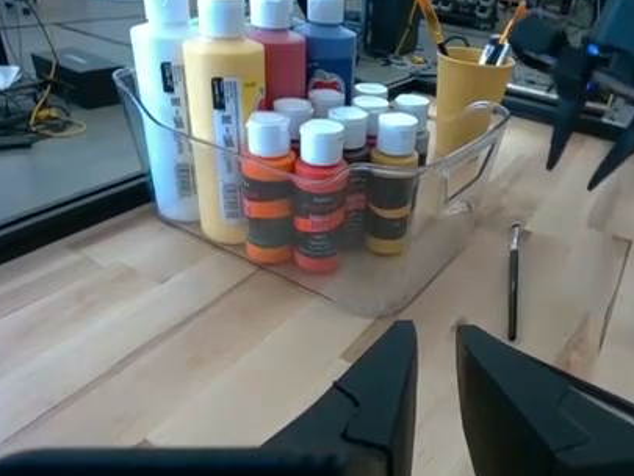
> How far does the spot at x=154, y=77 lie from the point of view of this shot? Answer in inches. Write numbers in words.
Fourteen inches
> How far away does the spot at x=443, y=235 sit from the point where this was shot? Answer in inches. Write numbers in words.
Fifteen inches
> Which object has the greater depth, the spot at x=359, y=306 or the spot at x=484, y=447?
The spot at x=359, y=306
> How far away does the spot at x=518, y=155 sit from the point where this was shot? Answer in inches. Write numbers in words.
Twenty-three inches
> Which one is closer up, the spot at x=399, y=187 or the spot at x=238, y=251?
The spot at x=399, y=187
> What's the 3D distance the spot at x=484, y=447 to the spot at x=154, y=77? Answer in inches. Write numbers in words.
Thirteen inches
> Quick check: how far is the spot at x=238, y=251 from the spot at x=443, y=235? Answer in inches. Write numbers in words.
Six inches
